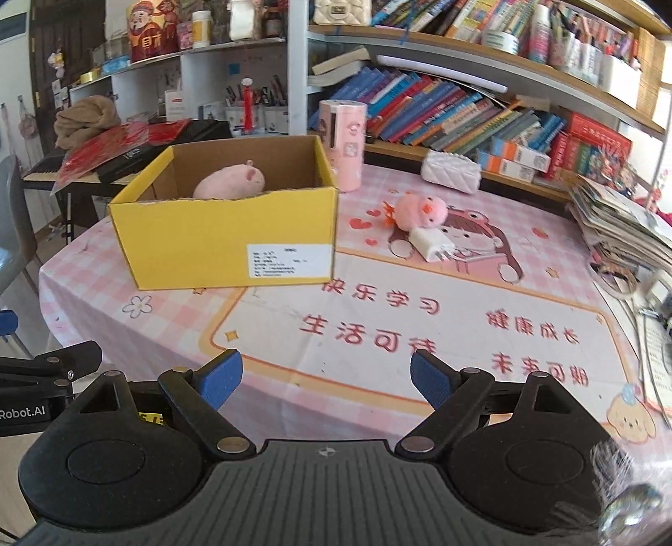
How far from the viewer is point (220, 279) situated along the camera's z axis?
33.4cm

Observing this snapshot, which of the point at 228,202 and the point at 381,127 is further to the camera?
the point at 381,127

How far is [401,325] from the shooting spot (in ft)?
1.02

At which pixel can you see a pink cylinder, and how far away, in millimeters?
(342,145), 496 millimeters

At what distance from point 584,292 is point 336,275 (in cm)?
38.8

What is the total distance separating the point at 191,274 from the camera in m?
0.33

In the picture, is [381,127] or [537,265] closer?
[537,265]

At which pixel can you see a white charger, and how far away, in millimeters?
[433,246], 385 millimeters

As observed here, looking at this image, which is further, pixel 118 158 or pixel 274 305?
pixel 118 158

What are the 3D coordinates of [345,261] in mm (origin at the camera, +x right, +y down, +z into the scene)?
(25, -21, 391)

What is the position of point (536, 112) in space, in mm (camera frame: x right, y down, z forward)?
(530, -416, 569)

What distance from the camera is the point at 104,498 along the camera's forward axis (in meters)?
0.03

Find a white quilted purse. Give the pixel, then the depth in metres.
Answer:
(452,170), 0.567 metres

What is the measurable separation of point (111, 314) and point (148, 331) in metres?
0.07

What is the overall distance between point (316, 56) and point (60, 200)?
244.0cm

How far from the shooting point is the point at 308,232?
0.31 meters

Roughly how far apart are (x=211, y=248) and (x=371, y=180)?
40.3cm

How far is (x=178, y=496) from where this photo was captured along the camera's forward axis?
0.04 metres

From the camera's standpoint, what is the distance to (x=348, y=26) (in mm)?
516

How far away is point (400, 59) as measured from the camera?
55.5 cm
